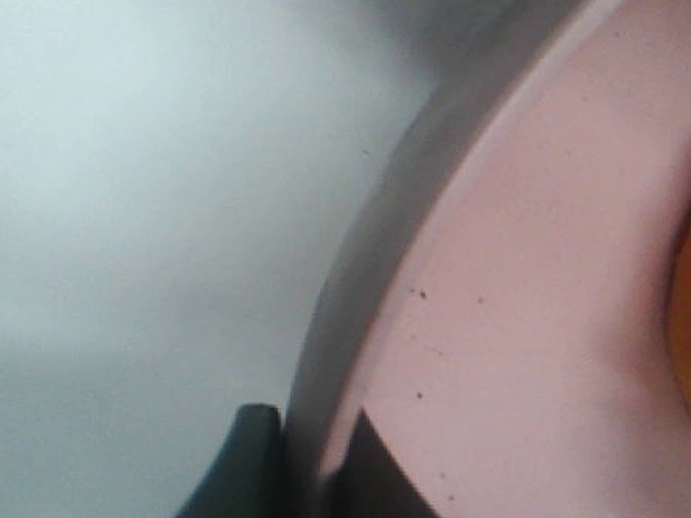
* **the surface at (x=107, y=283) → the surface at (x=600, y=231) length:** 122 mm.
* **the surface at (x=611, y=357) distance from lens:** 152 mm.
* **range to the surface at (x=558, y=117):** 124 mm.
